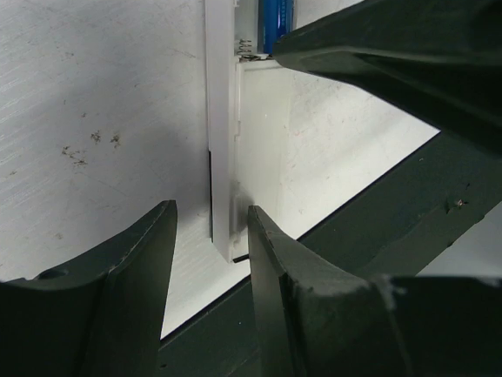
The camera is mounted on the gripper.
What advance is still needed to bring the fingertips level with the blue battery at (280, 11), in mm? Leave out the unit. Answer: 38
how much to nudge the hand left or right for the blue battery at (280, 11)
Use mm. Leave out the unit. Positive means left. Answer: -25
